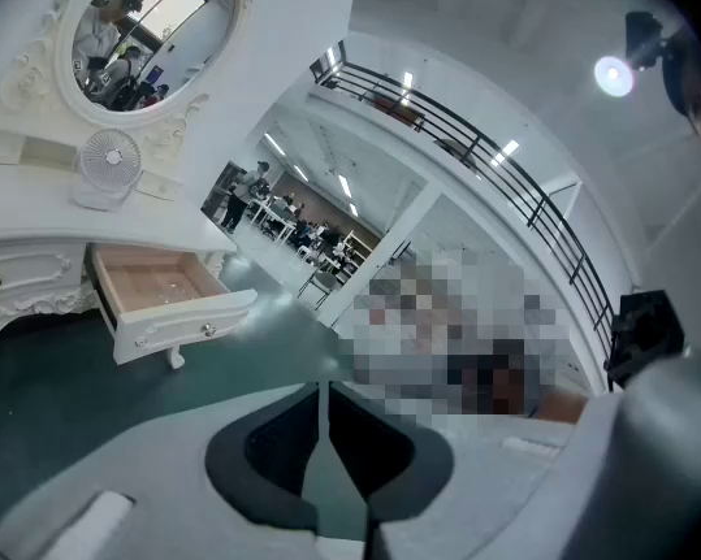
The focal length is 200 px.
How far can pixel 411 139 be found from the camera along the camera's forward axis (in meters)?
2.016

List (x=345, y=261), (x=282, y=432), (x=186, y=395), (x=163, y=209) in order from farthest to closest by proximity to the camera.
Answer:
(x=345, y=261)
(x=186, y=395)
(x=163, y=209)
(x=282, y=432)

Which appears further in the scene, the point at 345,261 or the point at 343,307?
the point at 345,261

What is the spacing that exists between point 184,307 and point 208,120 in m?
0.724

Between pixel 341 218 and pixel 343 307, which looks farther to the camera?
pixel 341 218

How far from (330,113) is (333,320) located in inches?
107.27

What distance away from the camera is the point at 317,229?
478.5 centimetres

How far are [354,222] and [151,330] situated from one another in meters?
4.828

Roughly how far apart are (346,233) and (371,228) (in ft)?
2.029

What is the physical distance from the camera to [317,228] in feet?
15.712

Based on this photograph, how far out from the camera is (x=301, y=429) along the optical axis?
3.05 inches

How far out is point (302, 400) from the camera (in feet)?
0.260

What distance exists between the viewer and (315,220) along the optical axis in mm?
4800

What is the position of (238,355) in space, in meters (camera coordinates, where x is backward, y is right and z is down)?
(-1.073, -0.702, 0.481)

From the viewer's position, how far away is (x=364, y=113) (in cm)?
205.3

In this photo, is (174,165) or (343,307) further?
(343,307)

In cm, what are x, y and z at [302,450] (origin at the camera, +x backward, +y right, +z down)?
(-7.7, -2.2, 8.6)

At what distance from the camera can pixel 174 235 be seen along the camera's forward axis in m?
0.364

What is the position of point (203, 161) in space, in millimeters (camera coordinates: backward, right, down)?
(-608, -587, -499)

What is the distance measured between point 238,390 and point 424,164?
273.2 cm

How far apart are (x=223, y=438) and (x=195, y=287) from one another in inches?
23.21

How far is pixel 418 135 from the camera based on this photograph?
78.89 inches

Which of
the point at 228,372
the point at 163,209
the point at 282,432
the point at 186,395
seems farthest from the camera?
the point at 228,372
